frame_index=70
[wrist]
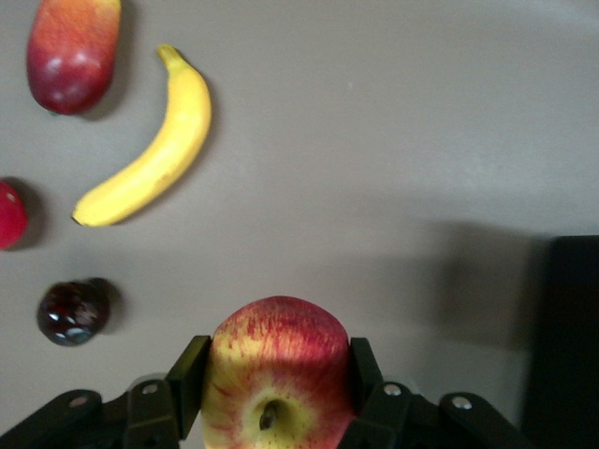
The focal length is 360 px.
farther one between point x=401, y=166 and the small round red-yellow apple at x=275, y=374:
Point x=401, y=166.
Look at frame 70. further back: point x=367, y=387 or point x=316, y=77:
Point x=316, y=77.
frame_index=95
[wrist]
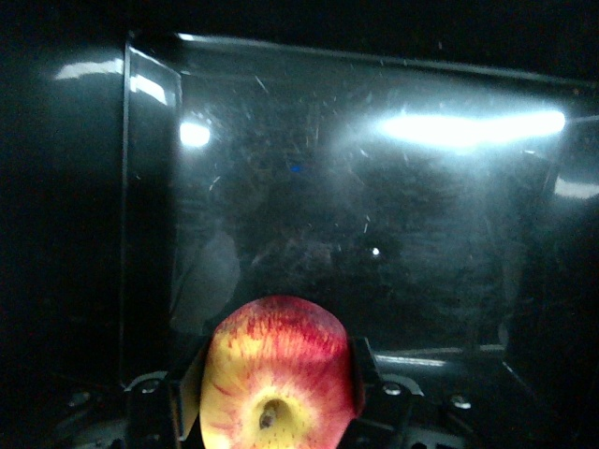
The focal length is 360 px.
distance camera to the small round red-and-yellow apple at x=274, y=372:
13.2 centimeters.
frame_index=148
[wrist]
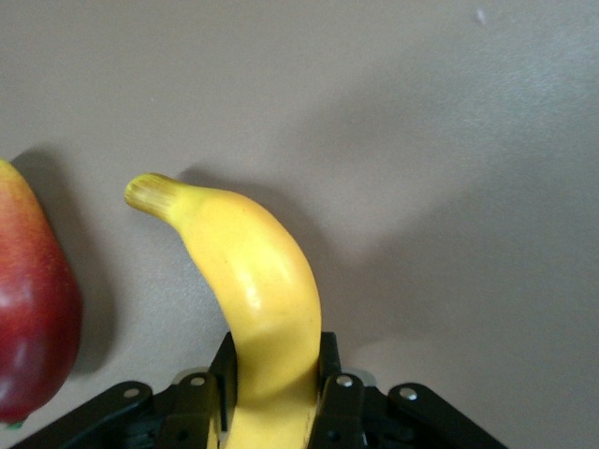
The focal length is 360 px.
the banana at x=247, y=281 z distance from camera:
13.7 centimeters.
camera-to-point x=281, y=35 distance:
17.0 centimeters.
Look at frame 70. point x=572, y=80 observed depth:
36.4 centimeters.
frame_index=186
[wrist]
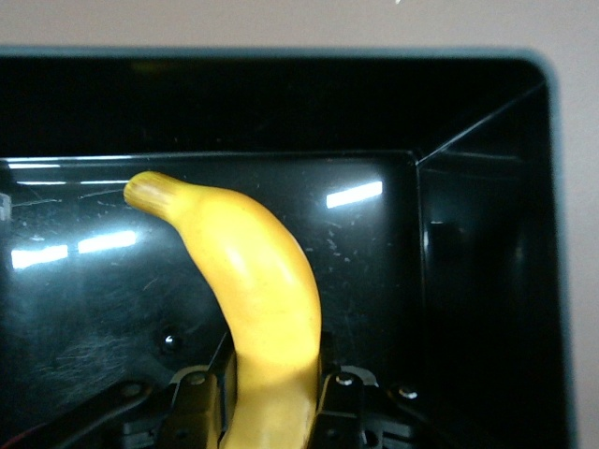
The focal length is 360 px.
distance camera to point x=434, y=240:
20.7 centimeters.
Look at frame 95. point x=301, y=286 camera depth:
21.7 centimeters.
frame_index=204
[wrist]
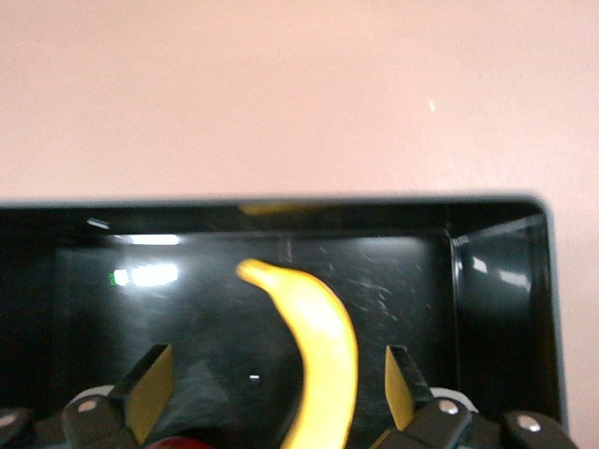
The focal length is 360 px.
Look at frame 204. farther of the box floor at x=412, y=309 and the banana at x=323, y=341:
The box floor.
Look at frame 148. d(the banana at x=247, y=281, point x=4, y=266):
10.3 centimeters.
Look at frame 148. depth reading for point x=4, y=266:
14.8 centimeters.
